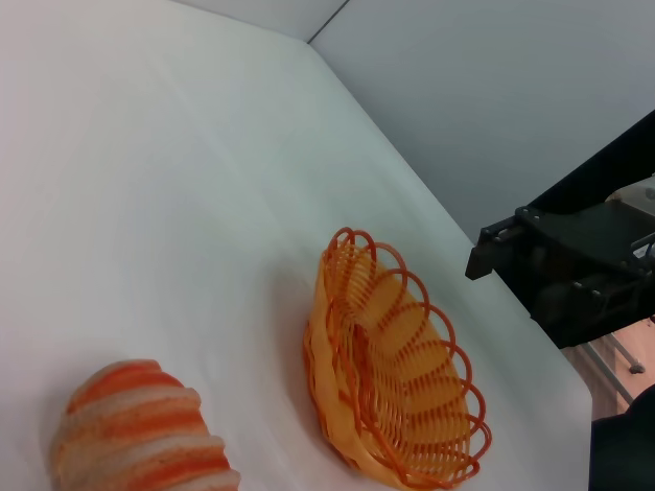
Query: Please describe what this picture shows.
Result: A woven orange basket and a striped orange-and-cream object, which resembles a bread roll, rest on a white table, with part of a black gripper visible at the right.
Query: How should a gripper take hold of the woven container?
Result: Gently, by its side wall
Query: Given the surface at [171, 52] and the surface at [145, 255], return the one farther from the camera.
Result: The surface at [171, 52] is the more distant one.
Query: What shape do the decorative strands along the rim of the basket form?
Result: Rounded loops
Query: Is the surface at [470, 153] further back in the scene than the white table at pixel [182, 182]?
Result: Yes
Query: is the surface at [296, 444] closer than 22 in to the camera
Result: Yes
